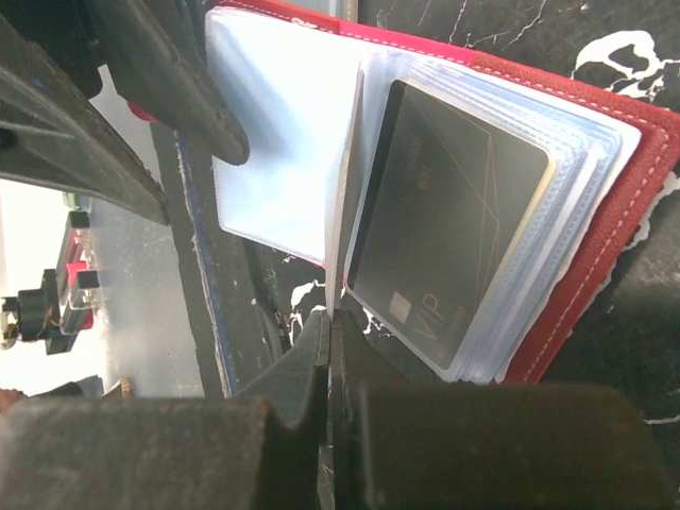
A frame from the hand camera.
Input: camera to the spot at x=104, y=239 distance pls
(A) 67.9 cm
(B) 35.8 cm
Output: A
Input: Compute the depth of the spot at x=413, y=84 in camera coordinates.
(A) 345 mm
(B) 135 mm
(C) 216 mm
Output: B
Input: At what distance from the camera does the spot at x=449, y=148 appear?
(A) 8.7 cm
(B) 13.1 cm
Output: B
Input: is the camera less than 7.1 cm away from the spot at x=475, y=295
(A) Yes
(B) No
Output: B
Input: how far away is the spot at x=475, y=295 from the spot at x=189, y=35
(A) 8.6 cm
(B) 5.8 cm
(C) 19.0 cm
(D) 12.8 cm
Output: D
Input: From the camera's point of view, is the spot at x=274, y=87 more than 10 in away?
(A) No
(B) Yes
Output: A
